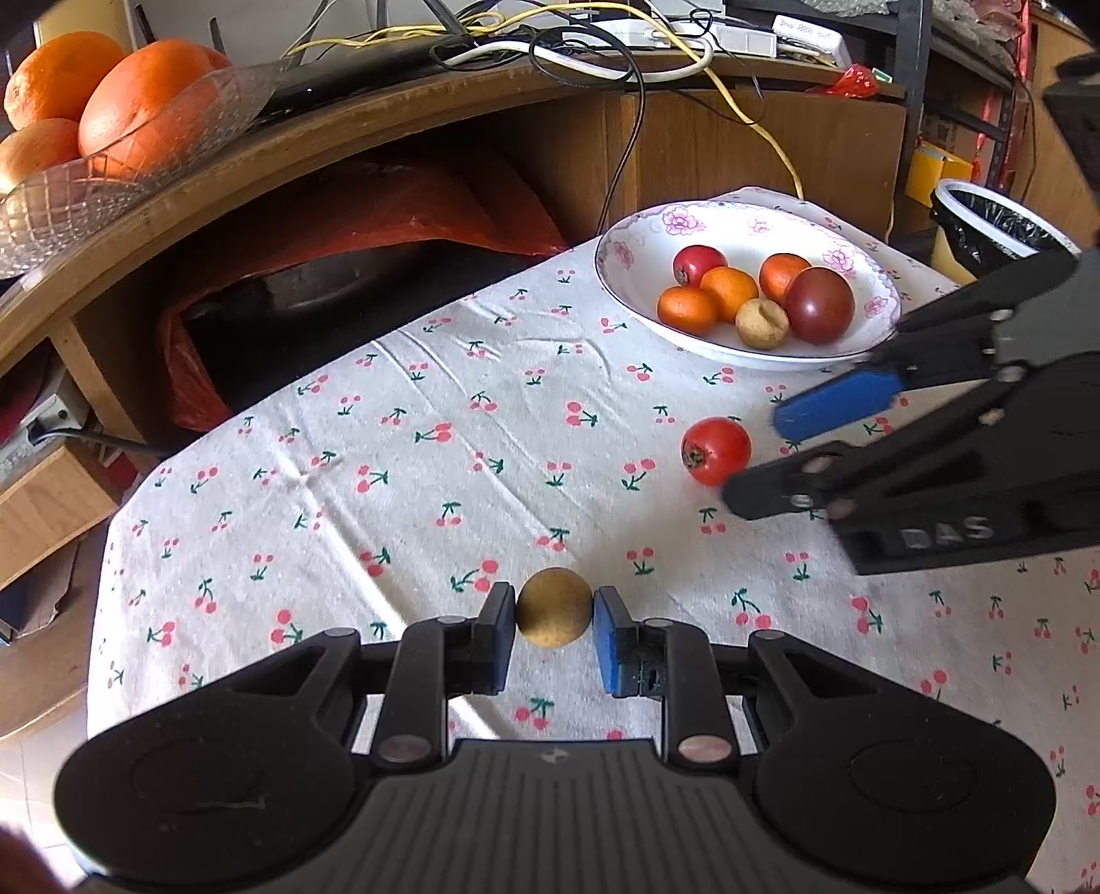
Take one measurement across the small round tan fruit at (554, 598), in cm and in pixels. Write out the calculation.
Real size ≈ 2.3 cm
Edges: (554, 567), (554, 648)
Size in pixels = 648 − 567 = 81 px
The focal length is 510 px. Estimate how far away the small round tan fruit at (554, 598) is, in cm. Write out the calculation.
Depth = focal length × real size ÷ size in pixels = 510 × 2.3 ÷ 81 = 14.5 cm
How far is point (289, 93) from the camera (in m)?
0.25
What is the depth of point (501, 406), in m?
0.24
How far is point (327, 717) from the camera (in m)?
0.07
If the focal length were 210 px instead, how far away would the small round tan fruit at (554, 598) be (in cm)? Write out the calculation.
Depth = focal length × real size ÷ size in pixels = 210 × 2.3 ÷ 81 = 6.0 cm
